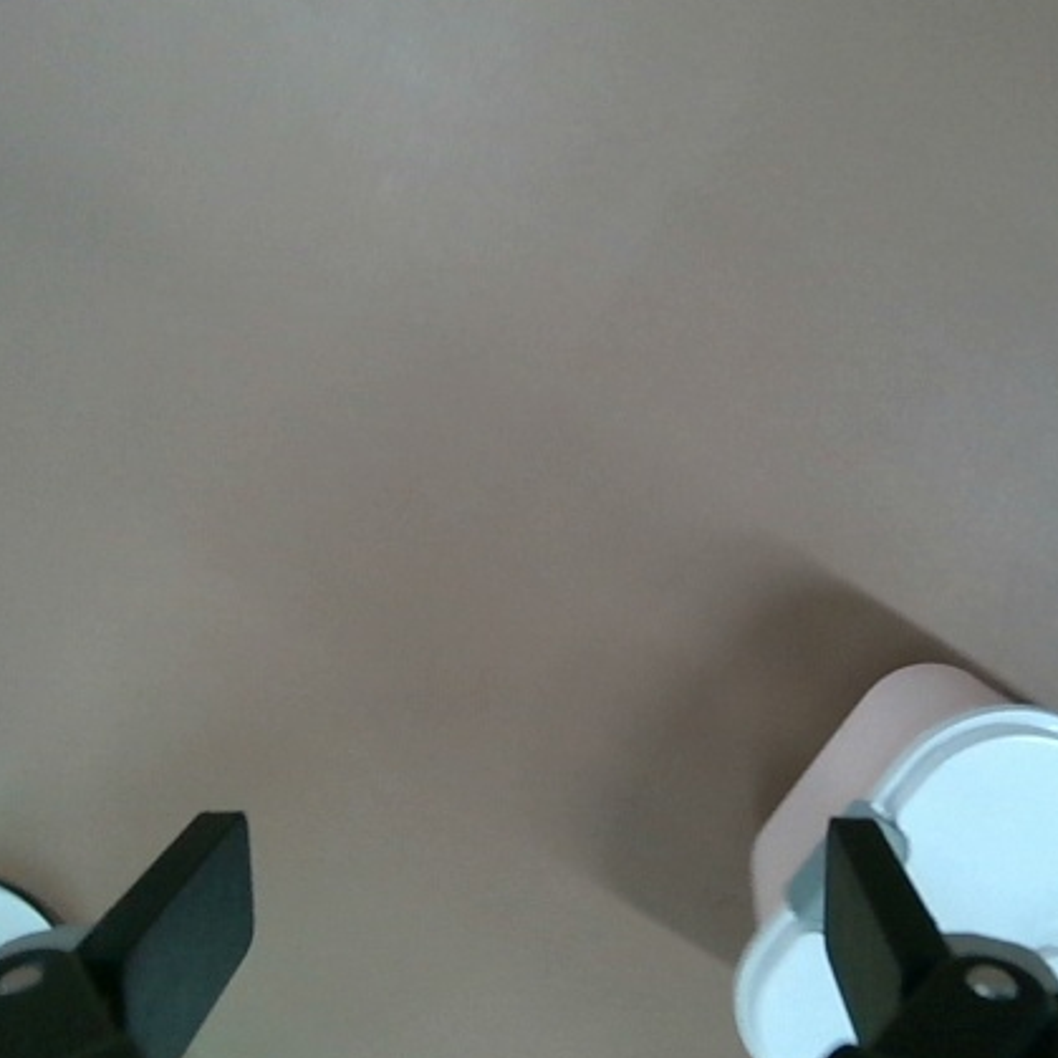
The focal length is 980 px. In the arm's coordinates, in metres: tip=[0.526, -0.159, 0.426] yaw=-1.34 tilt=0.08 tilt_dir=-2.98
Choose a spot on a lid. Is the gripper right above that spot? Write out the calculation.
Lid: at (1054, 847)
Spot straight below the gripper: (586, 481)
Gap right in the picture ≈ 0.224 m
Gap up in the picture ≈ -0.156 m
Picture right, in the arm's axes = (cos(yaw), sin(yaw)) = (cos(-1.34), sin(-1.34)) = (0.229, -0.973)
Picture up, in the arm's axes = (-sin(yaw), cos(yaw)) = (0.973, 0.229)
Move = gap right × picture right + gap up × picture up = 0.224 × (0.229, -0.973) + (-0.156) × (0.973, 0.229) = (-0.100, -0.254) m
Target = tip + move = (0.526, -0.159) + (-0.100, -0.254) = (0.426, -0.413) m
Distance to move = √((-0.100)² + (-0.254)²) = 0.273 m
Lined up (within 0.02 m)? 0.273 ≥ 0.02, so no
